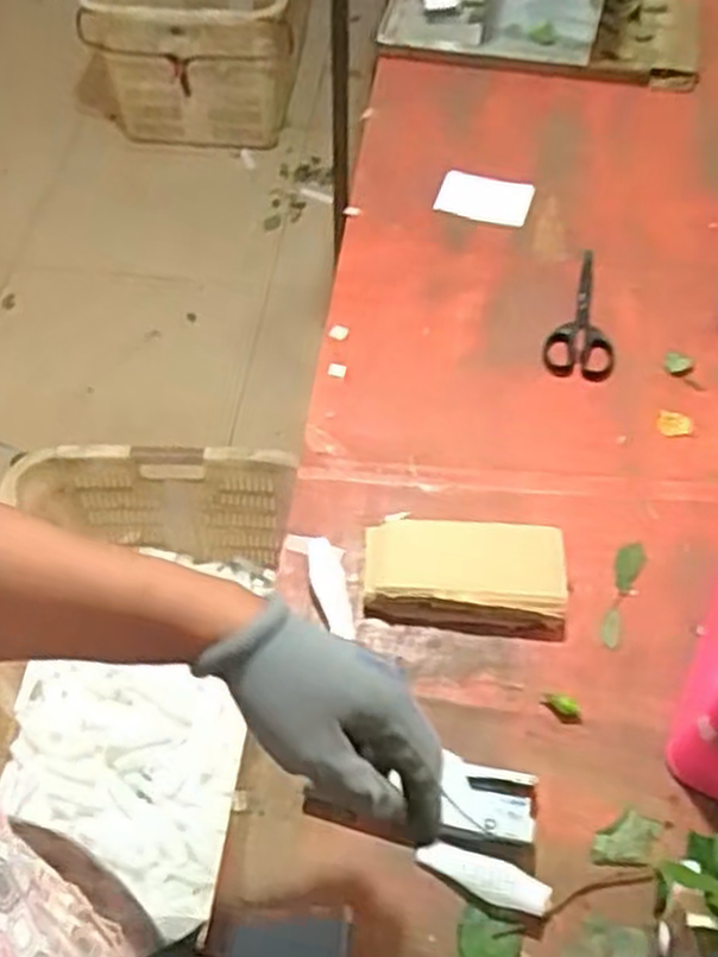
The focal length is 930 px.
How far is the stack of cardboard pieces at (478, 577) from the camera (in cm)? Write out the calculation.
Edges: (361, 571), (568, 586)
Physical span ≈ 16.3 cm
Span in the image = √((568 - 361)² + (586 - 571)²) = 208 px
Distance = focal length × physical span / span in the image = 930 × 16.3 / 208 = 72.9 cm
